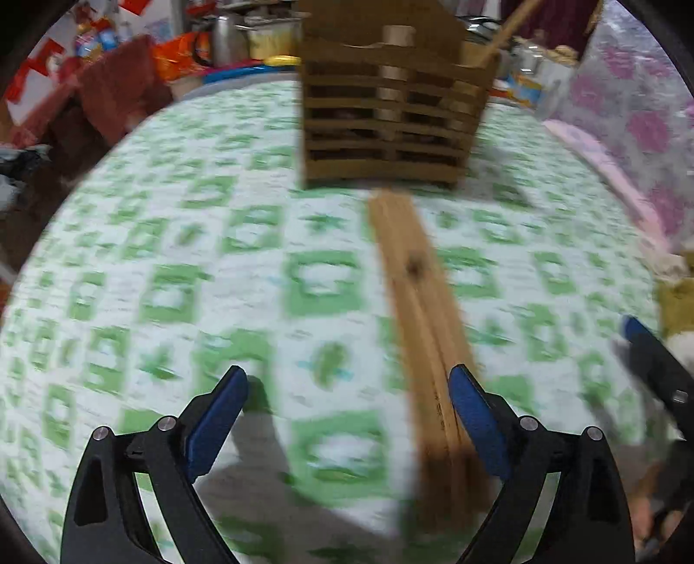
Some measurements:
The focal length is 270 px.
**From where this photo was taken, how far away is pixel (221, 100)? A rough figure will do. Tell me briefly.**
The depth of pixel (221, 100) is 342 mm.

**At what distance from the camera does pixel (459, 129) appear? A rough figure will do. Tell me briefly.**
Pixel (459, 129) has a depth from the camera of 167 mm.

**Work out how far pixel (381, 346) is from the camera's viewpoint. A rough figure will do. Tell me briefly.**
Pixel (381, 346) appears at a camera distance of 132 mm.

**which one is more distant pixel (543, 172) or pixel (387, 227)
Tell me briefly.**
Seen from the camera, of pixel (543, 172) and pixel (387, 227) the further one is pixel (543, 172).

